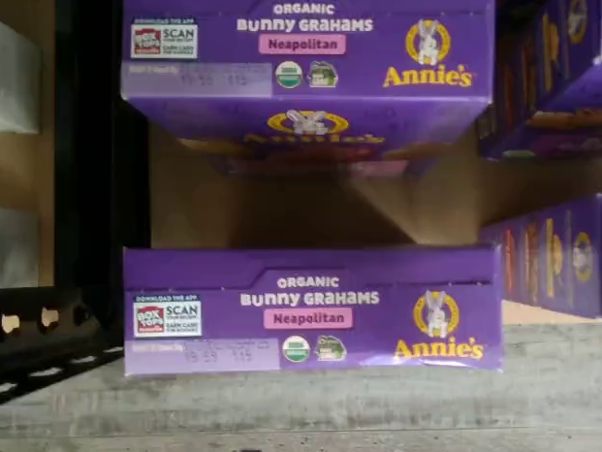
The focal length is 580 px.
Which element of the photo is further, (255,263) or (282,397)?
(282,397)

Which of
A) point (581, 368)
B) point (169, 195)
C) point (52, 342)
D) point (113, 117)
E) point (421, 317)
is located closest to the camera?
point (421, 317)

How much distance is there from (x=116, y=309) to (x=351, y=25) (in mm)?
232

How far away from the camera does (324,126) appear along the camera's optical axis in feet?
0.820

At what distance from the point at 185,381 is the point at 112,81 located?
0.811 ft

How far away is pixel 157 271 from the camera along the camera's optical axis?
21.4cm

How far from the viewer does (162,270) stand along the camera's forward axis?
0.702 feet

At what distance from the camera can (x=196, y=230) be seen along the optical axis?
16.63 inches

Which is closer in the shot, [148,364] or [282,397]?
[148,364]

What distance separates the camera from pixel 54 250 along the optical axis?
35.1cm

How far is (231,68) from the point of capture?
217mm

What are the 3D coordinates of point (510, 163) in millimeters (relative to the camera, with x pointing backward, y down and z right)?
(-404, -43, 145)

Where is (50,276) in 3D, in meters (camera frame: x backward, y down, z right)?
(-0.426, 0.037, -0.180)

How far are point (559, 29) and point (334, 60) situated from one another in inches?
4.24

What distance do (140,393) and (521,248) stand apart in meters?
0.335

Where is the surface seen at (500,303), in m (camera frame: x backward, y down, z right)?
(-0.205, 0.027, 0.070)

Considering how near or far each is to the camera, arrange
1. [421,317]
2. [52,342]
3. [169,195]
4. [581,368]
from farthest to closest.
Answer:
[581,368] > [169,195] > [52,342] > [421,317]

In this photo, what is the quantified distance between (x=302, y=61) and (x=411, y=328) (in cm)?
10.4

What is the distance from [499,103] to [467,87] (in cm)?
15.4

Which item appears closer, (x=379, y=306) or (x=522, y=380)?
(x=379, y=306)

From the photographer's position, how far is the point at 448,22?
8.36 inches

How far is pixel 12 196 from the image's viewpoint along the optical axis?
42.9 centimetres

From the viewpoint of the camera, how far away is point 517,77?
31.6 cm
